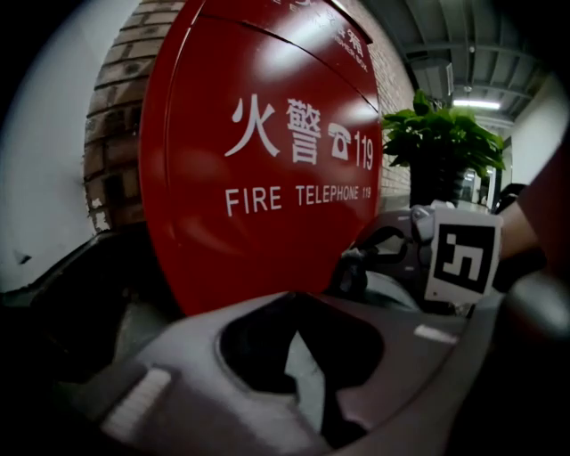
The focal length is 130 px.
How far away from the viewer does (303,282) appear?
0.526ft

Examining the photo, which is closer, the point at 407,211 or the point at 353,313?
the point at 353,313

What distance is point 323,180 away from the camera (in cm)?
13.8

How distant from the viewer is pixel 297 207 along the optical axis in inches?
4.95

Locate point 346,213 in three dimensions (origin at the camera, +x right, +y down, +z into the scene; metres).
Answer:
(0.079, -0.018, 0.182)

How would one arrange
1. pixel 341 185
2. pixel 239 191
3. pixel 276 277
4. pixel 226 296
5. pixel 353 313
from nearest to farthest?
pixel 353 313, pixel 239 191, pixel 226 296, pixel 276 277, pixel 341 185

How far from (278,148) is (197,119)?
0.201ft

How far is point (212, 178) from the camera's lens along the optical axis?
0.076 metres

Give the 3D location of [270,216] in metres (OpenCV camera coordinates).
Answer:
(-0.016, -0.008, 0.110)

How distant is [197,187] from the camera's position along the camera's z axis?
7.2 cm

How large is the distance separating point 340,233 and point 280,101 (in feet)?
0.557

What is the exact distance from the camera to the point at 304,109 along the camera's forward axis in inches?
4.00

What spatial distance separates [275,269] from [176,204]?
0.099m

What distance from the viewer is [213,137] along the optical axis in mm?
69

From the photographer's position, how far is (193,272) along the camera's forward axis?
8.1 cm

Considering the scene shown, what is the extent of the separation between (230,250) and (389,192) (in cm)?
117.4

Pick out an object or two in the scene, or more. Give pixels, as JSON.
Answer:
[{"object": "green potted plant", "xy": [436, 143]}]

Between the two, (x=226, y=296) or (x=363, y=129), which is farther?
(x=363, y=129)
